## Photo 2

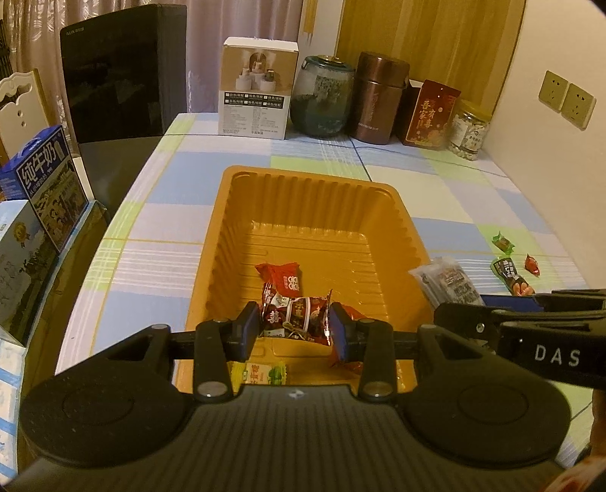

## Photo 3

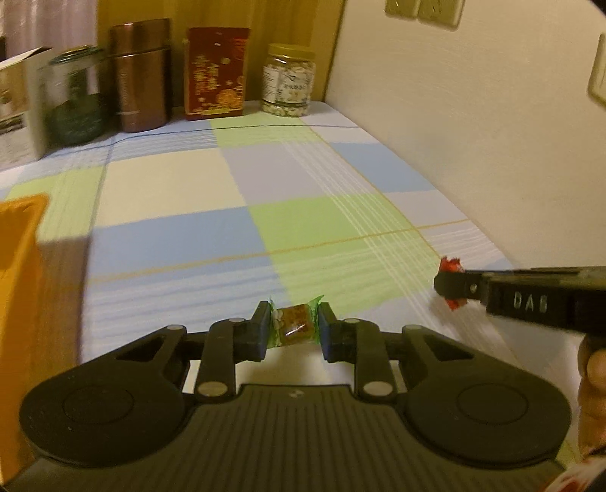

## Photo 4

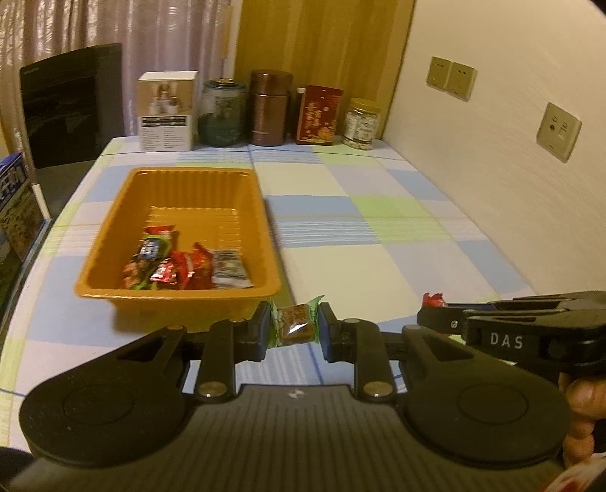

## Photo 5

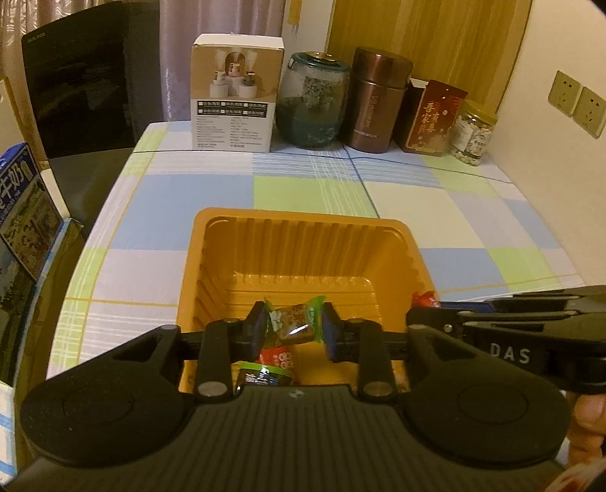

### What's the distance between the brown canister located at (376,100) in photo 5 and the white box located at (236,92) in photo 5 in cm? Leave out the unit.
24.5

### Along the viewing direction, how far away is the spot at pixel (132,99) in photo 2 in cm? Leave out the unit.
58.7

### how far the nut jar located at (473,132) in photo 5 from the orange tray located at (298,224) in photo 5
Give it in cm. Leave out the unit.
52.3

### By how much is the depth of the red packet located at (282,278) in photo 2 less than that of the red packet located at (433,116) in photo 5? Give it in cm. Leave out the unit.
21.5

